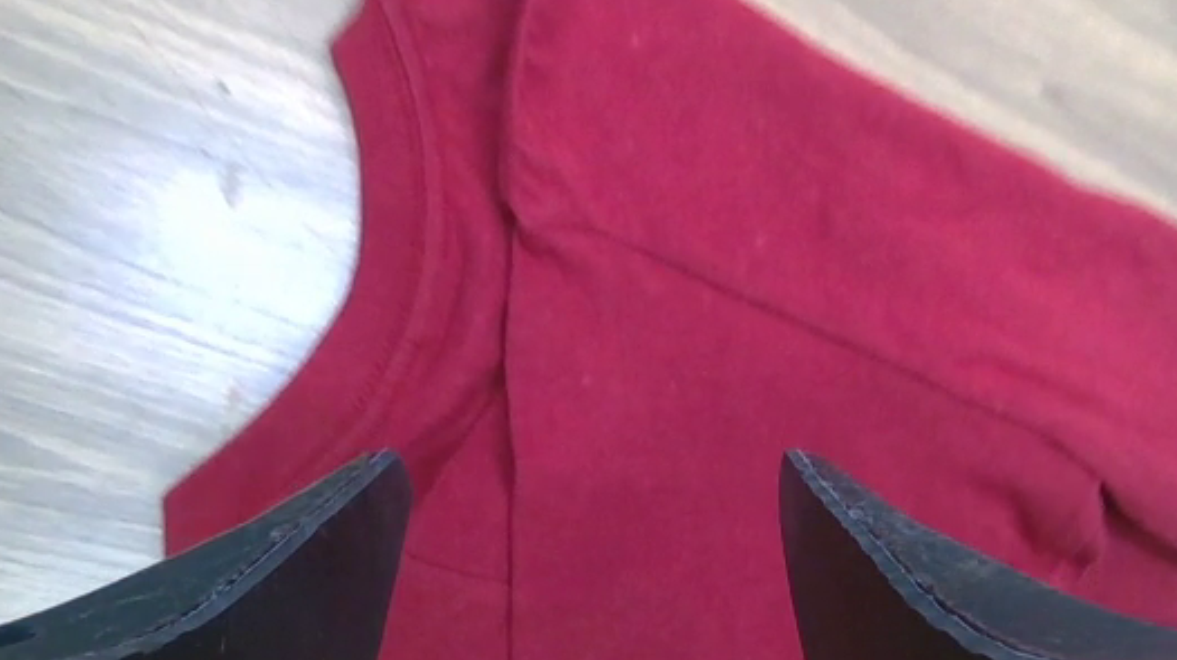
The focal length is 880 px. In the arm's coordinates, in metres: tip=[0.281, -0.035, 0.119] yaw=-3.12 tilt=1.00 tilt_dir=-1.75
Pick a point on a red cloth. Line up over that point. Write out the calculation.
Red cloth: pixel (672, 251)
Where the gripper would land: (499, 461)
Gap right in the picture ≈ 0.051 m
Gap up in the picture ≈ 0.062 m
Picture right, in the arm's axes = (cos(yaw), sin(yaw)) = (cos(-3.12), sin(-3.12)) = (-1.000, -0.022)
Picture up, in the arm's axes = (-sin(yaw), cos(yaw)) = (0.022, -1.000)
Move = gap right * picture right + gap up * picture up = 0.051 * (-1.000, -0.022) + 0.062 * (0.022, -1.000) = (-0.050, -0.063) m
New position = tip + move = (0.281, -0.035) + (-0.050, -0.063) = (0.231, -0.098) m
Distance to move = sqrt((-0.050)^2 + (-0.063)^2) = 0.080 m
Already lined up (within 0.02 m)? 0.080 >= 0.02, so no
